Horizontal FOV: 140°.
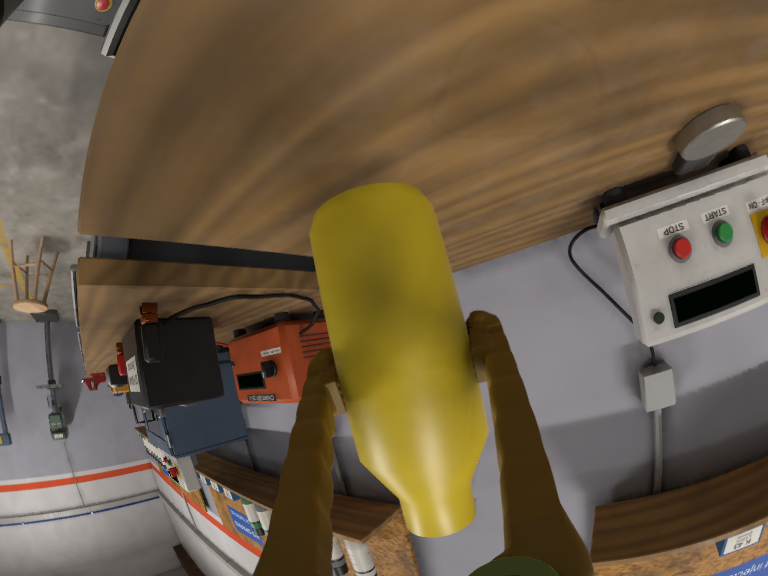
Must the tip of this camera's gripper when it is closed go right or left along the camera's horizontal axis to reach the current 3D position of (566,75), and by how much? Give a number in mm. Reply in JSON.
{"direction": "right", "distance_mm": 98}

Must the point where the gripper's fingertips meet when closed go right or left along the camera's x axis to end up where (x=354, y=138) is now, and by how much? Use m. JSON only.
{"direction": "left", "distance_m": 0.030}

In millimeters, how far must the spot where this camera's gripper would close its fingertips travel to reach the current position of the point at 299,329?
612

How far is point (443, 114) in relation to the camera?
17.0 cm

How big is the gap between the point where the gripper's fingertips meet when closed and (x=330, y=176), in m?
0.134

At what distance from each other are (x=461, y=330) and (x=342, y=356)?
5.3cm

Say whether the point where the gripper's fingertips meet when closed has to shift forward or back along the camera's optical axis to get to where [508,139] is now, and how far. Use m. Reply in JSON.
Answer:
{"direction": "forward", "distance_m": 0.037}

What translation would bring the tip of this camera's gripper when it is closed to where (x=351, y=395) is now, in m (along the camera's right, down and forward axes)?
(-0.026, 0.011, -0.040)

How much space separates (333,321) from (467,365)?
2.41 inches

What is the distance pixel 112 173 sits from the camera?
129mm

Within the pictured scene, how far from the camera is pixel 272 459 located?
122.8 cm

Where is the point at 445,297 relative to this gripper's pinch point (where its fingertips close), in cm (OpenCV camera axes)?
(1.4, -3.1, -3.8)

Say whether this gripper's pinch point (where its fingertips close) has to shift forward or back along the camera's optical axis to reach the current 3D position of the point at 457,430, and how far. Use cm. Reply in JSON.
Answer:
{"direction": "back", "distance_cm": 5.3}

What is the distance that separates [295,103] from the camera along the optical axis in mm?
136

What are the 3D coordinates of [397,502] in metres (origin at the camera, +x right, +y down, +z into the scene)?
(0.043, 0.681, 0.842)

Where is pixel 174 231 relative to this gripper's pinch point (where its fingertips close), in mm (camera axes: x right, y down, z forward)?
(-189, -83, 54)

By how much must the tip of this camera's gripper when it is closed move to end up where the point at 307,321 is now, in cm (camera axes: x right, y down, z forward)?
(-20.4, 4.9, 60.5)

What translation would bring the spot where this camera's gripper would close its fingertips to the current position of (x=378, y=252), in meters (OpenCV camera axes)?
(-0.014, -0.049, -0.043)

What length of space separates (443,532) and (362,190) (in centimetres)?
16.5

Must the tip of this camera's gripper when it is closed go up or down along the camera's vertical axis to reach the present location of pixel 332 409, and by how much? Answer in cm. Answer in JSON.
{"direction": "down", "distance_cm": 2.0}
